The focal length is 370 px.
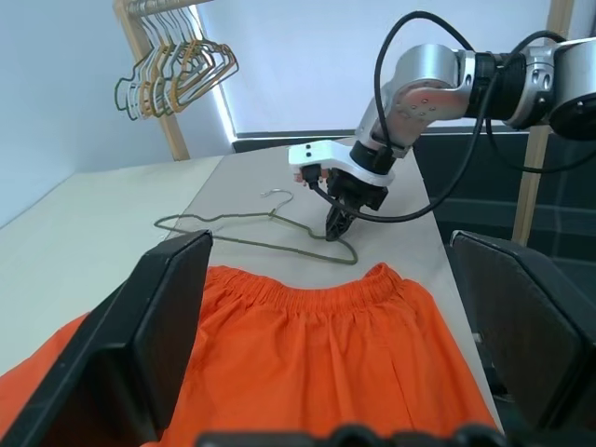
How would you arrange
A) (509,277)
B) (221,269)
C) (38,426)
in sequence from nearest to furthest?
1. (38,426)
2. (509,277)
3. (221,269)

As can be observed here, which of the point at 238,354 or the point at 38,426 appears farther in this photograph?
the point at 238,354

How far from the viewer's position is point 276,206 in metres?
0.571

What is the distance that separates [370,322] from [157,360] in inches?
11.17

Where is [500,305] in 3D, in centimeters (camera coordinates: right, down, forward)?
(4.5, 1.9, 8.0)

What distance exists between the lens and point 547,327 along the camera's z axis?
66mm

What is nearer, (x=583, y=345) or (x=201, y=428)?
(x=583, y=345)

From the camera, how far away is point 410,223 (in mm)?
460

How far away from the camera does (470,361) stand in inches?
11.30

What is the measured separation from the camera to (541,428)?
2.64 inches

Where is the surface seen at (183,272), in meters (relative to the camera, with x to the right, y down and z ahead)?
(-0.025, 0.011, 0.081)

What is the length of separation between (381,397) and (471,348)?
0.290ft

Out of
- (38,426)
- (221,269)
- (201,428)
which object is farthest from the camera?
(221,269)

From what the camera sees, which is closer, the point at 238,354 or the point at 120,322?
the point at 120,322

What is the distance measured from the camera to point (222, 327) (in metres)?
0.352

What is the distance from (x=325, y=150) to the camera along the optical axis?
16.33 inches

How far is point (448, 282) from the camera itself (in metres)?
0.365

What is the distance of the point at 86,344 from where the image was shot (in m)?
0.060

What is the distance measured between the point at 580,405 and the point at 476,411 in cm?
21.8

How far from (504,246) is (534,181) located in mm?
759

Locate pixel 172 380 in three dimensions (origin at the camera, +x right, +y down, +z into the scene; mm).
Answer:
(-25, 32, 74)

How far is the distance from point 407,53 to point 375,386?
29.2 cm

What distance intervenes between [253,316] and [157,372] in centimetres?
29.8
